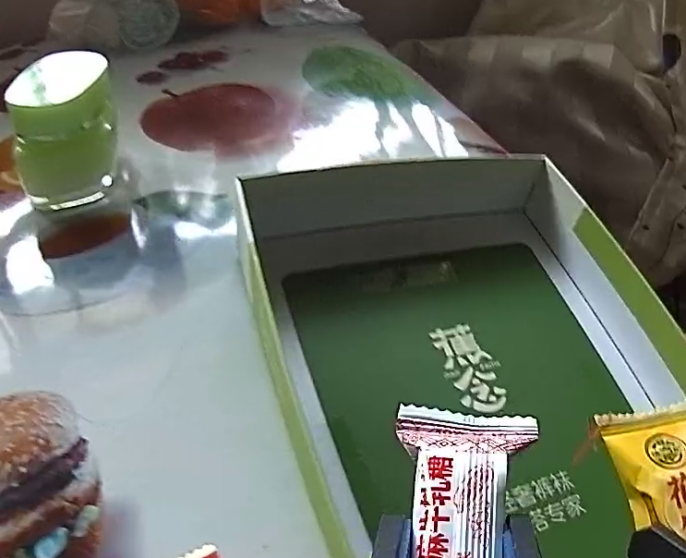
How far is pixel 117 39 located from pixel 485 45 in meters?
0.38

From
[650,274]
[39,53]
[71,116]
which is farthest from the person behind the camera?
[650,274]

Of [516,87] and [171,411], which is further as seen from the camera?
[516,87]

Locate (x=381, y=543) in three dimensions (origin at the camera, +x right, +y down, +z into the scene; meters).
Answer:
(0.006, 0.050, 0.100)

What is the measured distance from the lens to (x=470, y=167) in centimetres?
25.3

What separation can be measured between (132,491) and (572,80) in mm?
543

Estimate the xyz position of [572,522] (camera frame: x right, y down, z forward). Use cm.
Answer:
(7.7, 8.2, 16.8)

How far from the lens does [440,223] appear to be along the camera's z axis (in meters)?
0.27

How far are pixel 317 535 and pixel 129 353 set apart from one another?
10.0cm

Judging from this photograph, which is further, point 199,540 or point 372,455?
point 372,455

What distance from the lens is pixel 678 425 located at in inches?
5.80

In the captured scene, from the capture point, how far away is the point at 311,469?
0.15 meters

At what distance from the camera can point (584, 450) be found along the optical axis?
7.41 inches

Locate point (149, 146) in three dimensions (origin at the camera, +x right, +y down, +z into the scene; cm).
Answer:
(-11.1, -7.8, 30.5)

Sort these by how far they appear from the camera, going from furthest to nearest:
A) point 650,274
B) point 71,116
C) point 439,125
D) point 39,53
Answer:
point 650,274
point 39,53
point 439,125
point 71,116

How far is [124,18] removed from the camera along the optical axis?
0.38 m

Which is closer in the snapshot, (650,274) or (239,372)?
(239,372)

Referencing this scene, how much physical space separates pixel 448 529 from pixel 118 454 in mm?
123

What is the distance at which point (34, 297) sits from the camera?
0.22 m

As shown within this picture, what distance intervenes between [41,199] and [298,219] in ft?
0.44

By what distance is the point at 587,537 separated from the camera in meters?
0.16

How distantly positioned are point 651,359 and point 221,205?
207mm

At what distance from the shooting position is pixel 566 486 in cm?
17.8
